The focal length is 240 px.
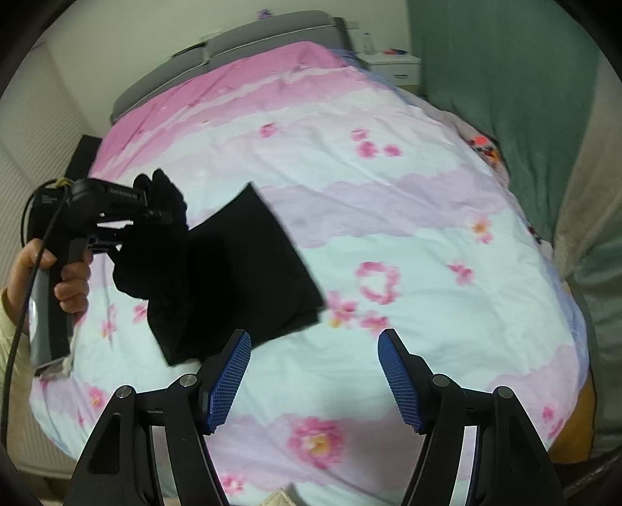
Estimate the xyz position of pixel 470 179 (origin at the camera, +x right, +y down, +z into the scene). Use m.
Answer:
(0.299, -0.171, 0.366)

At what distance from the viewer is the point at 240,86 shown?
2.640ft

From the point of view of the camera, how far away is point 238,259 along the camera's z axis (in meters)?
0.380

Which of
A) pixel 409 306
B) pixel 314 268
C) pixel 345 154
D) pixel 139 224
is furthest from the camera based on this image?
pixel 345 154

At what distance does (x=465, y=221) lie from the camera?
0.356 metres

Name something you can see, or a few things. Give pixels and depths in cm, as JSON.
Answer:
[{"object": "pants", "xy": [248, 272], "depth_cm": 36.8}, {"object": "duvet", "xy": [408, 218], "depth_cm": 37.9}]

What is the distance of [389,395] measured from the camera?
0.264 metres

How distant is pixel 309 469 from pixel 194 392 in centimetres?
27.3

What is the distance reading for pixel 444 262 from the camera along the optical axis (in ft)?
1.067

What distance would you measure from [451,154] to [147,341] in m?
0.692

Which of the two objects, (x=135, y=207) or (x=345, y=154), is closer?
(x=135, y=207)

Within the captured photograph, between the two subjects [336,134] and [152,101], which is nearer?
[336,134]

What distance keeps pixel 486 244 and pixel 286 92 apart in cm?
75.1

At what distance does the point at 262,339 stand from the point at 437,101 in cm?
175.5

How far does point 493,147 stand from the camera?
934mm

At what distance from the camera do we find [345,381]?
0.282 m

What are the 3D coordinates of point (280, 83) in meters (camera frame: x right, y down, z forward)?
(-0.125, -0.692, 0.698)

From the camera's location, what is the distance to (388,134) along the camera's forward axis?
0.425m
